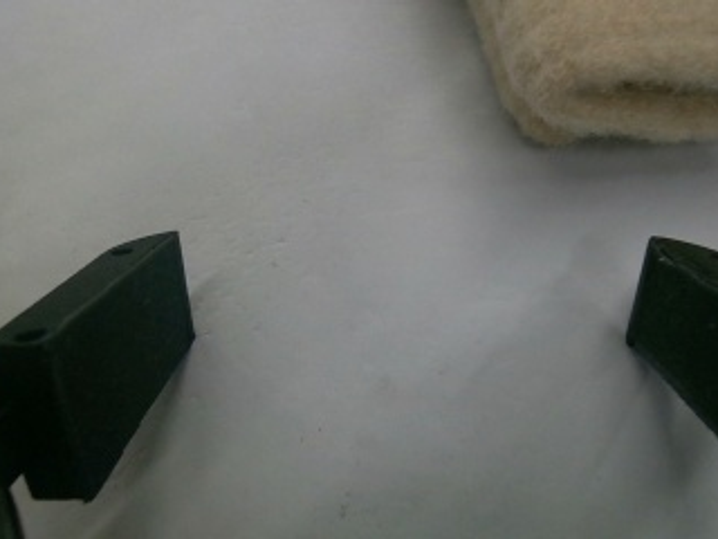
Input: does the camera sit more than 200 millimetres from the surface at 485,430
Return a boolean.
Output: False
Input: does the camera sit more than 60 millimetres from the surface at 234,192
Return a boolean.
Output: True
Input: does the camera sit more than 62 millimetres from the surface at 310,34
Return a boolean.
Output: True
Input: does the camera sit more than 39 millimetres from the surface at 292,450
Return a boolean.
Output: True
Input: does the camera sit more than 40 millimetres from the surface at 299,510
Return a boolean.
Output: True
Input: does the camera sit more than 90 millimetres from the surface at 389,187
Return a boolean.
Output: True
